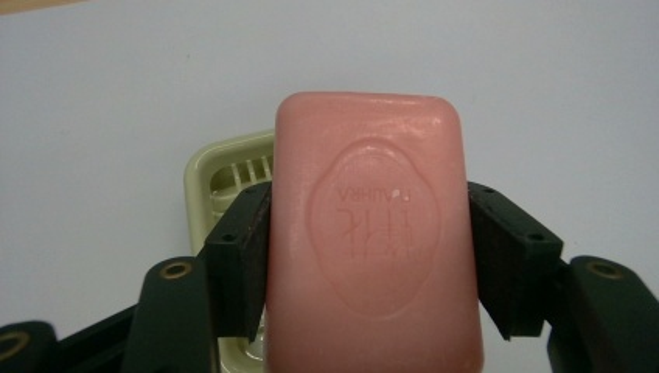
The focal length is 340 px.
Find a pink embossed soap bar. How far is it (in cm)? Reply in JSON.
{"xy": [372, 303], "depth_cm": 6.8}
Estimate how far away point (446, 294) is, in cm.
7.0
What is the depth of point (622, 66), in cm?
25.6
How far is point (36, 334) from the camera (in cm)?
5.3
